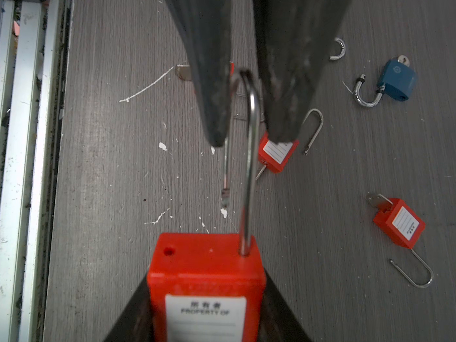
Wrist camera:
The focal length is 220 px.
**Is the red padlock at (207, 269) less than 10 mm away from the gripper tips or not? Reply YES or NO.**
NO

